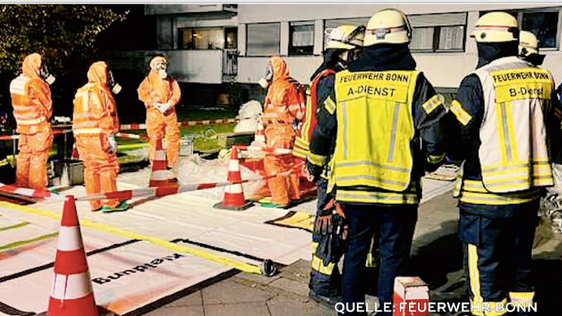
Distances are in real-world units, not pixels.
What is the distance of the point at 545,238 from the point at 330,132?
3605 mm

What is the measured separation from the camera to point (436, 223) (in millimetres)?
6811

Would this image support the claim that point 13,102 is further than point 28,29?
No

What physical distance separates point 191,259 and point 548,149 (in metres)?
3.28

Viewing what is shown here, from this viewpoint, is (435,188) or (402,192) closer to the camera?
(402,192)

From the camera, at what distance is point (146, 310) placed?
4.13 metres

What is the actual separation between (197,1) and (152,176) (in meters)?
2.83

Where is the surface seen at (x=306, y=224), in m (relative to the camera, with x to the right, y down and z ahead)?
(0.31, 0.81, 6.75)

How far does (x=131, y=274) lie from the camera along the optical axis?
495cm

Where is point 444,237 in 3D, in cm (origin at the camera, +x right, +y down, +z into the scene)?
(182, 88, 620)

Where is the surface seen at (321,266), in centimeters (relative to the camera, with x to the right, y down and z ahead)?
(31, 83, 426)

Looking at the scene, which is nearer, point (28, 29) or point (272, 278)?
point (272, 278)

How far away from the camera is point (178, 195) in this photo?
820cm

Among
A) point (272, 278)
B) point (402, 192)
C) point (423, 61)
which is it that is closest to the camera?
point (402, 192)

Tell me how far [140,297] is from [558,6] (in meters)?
16.8

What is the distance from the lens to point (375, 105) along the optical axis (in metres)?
3.45

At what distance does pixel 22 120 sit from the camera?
763cm

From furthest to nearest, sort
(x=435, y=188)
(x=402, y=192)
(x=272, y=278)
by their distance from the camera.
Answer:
(x=435, y=188) > (x=272, y=278) > (x=402, y=192)

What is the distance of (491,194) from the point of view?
3.63 metres

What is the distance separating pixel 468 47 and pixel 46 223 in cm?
1553

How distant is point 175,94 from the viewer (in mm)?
9173

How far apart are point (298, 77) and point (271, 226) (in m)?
16.6

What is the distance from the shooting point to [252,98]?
25.5 metres
